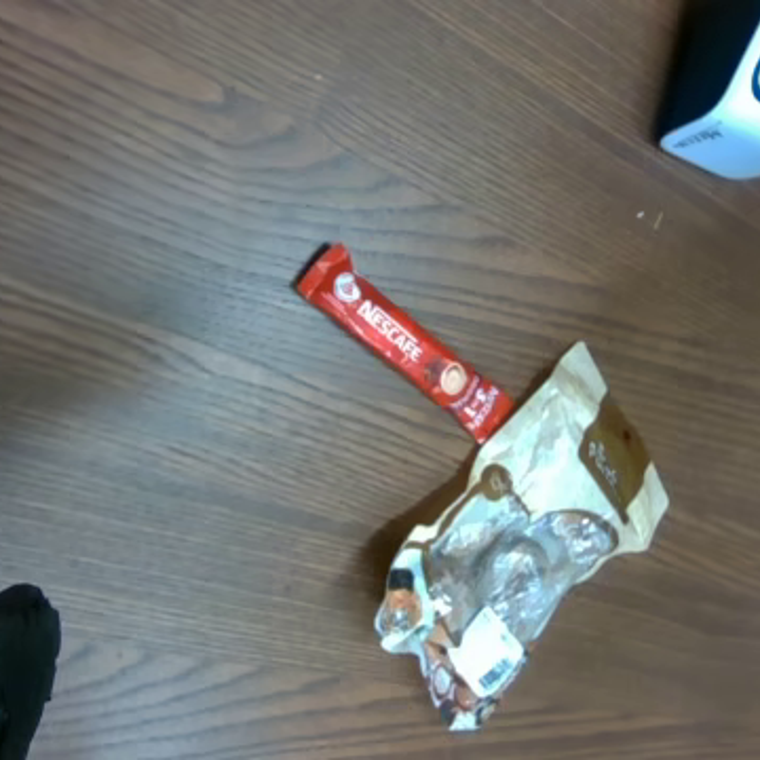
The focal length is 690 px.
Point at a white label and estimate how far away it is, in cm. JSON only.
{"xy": [488, 653], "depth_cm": 41.7}
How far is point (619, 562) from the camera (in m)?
0.50
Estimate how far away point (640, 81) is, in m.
0.45
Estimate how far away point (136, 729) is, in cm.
36.0
